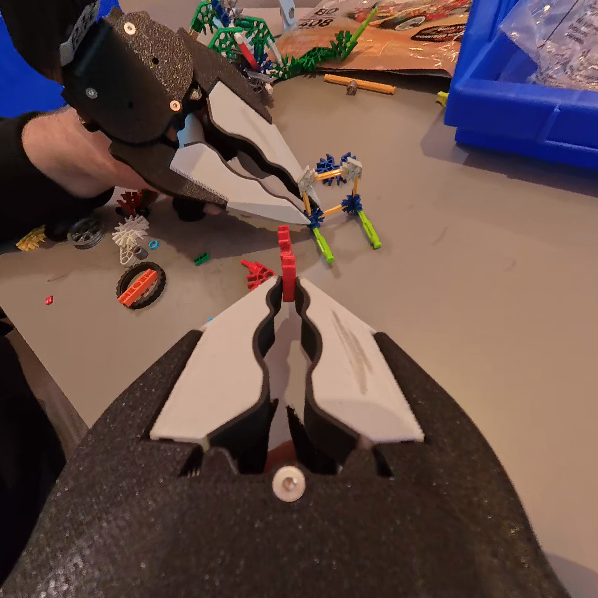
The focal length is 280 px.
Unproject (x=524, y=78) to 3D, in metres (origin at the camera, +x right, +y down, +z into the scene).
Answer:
(0.179, -0.175, 0.232)

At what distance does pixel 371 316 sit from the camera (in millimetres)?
191

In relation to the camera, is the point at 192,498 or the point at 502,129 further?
the point at 502,129

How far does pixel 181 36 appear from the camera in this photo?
0.561 feet

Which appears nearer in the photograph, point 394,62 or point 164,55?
point 164,55

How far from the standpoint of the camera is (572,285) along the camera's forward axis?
17.4 cm

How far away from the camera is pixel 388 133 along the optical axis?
26.7 cm

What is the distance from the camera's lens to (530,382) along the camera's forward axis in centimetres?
15.6

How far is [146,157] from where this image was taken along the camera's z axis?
0.559 ft

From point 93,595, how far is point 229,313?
0.076m

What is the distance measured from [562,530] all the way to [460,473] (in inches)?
5.21

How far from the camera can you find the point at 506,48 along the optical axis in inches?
9.77

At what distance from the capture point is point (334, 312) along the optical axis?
4.18 inches

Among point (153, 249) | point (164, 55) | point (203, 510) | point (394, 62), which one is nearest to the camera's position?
point (203, 510)

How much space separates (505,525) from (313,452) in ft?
0.411

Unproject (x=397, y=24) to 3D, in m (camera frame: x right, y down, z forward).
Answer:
(0.110, -0.306, 0.324)

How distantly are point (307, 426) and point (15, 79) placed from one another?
613 millimetres

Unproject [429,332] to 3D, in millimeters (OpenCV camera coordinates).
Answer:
(84, 22, 179)

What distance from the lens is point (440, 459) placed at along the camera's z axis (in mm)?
59

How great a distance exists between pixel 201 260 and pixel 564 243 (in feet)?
0.868

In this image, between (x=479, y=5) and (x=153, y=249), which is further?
(x=153, y=249)

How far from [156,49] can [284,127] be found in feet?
0.519

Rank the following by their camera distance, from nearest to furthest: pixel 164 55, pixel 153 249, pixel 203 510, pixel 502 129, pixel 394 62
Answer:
pixel 203 510 < pixel 164 55 < pixel 502 129 < pixel 153 249 < pixel 394 62
